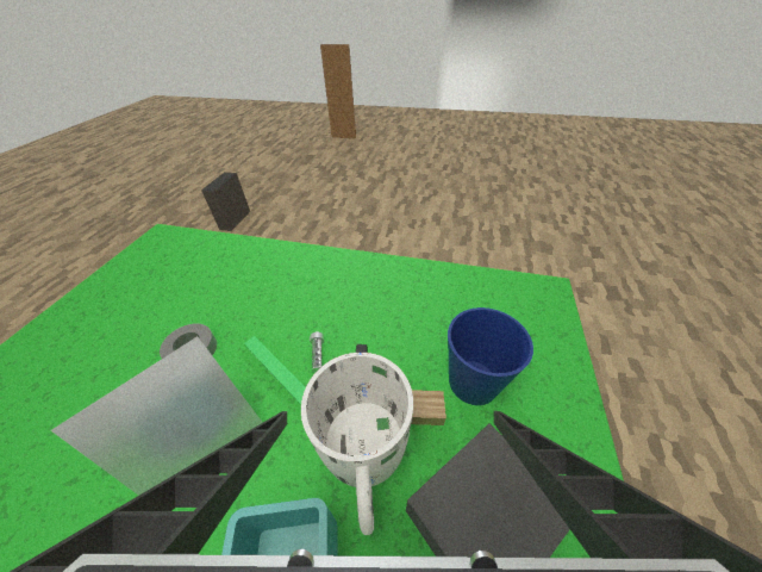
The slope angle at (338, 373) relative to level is 89°.
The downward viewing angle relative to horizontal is 45°.
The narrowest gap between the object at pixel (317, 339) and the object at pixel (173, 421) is 7 centimetres.
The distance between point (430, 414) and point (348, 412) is 9 centimetres.
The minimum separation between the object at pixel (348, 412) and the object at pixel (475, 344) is 6 centimetres.
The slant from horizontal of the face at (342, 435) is 0°.
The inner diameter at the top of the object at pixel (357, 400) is 9 centimetres.
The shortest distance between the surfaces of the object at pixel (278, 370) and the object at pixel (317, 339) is 2 centimetres.
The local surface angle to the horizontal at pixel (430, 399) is 0°.
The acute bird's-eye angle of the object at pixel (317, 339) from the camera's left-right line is 82°.
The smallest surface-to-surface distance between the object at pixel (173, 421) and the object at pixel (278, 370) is 4 centimetres.
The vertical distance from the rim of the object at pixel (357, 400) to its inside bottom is 9 centimetres.
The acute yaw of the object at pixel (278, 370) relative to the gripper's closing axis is 42°.
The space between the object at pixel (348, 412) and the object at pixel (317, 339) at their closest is 5 centimetres.
